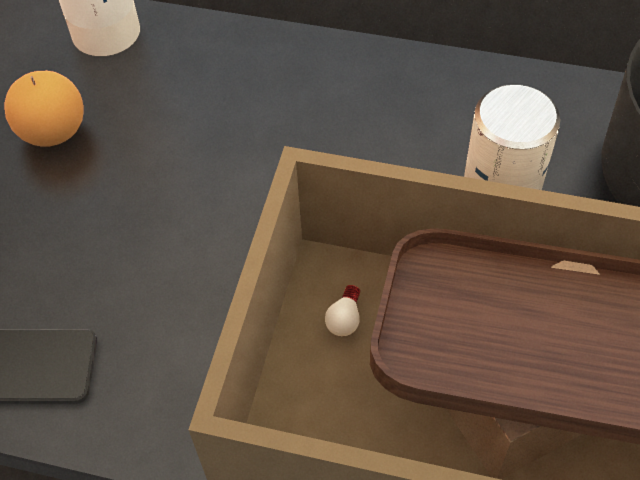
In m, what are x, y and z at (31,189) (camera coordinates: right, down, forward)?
(-0.284, -0.050, 0.922)

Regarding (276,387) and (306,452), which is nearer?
(306,452)

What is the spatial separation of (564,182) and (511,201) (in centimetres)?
17.6

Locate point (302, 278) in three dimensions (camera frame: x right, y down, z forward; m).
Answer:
(-0.016, 0.035, 0.853)

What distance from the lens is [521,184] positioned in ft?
2.758

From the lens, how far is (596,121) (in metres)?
0.951

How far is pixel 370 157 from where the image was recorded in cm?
93.3

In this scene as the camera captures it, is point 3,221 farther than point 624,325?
Yes

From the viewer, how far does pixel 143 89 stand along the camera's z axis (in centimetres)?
99.3

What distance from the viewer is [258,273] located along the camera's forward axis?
2.360 feet

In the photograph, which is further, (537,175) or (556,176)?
(556,176)

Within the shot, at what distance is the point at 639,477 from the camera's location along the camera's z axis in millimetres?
742

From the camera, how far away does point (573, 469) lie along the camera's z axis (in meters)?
0.747

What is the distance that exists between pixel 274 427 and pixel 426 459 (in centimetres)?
12.7

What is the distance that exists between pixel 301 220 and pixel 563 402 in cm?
30.6

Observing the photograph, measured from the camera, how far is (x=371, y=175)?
0.771m

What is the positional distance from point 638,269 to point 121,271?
1.487ft
